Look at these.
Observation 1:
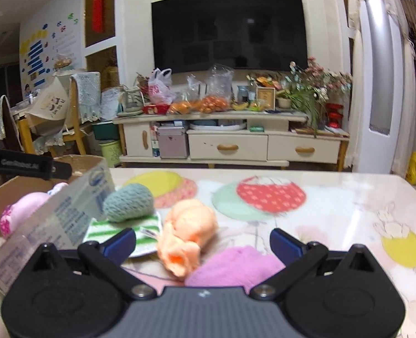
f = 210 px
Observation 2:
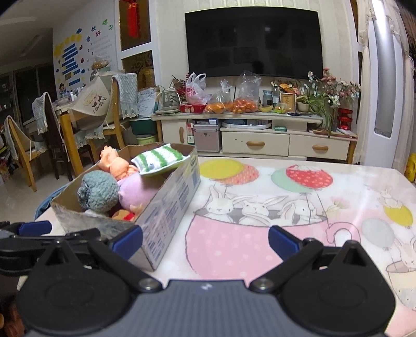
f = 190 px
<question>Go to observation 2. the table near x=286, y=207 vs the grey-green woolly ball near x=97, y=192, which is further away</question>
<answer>the table</answer>
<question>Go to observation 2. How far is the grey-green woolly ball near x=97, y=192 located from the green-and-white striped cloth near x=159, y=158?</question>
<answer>4.9 inches</answer>
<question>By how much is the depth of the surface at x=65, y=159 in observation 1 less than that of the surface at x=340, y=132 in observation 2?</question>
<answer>33.4 inches</answer>
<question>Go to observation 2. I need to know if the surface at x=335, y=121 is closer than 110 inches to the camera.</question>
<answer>yes</answer>
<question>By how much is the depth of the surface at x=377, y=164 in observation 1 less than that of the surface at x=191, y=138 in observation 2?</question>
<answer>19.7 inches</answer>
